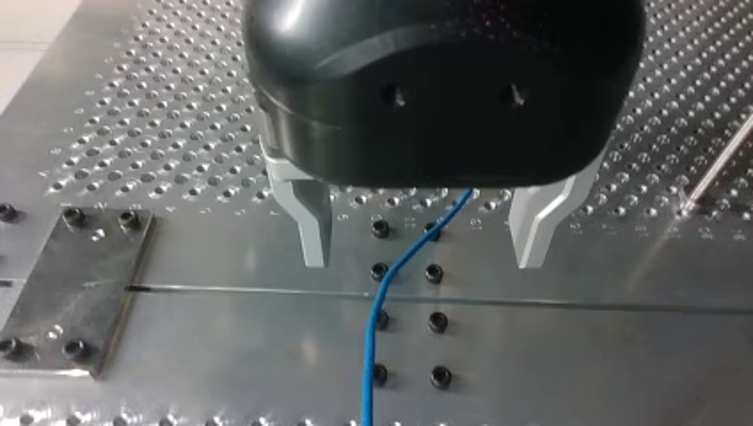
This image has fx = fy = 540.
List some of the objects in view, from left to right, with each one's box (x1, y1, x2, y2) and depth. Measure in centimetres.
black bolt: [0, 202, 18, 222]; 30.3 cm
metal plate: [0, 209, 153, 376]; 26.3 cm
black bolt: [0, 337, 23, 360]; 24.7 cm
black bolt: [62, 208, 85, 227]; 29.7 cm
black bolt: [62, 339, 89, 362]; 25.2 cm
black bolt: [119, 211, 140, 231]; 29.8 cm
blue cable: [361, 190, 472, 426]; 28.6 cm
black bolt: [369, 263, 389, 282]; 29.3 cm
black bolt: [371, 220, 391, 238]; 31.5 cm
black bolt: [373, 364, 389, 387]; 25.5 cm
black bolt: [424, 264, 444, 284]; 29.6 cm
black bolt: [428, 312, 449, 334]; 27.7 cm
black bolt: [430, 366, 453, 390]; 25.8 cm
thin metal rod: [682, 114, 753, 211]; 30.6 cm

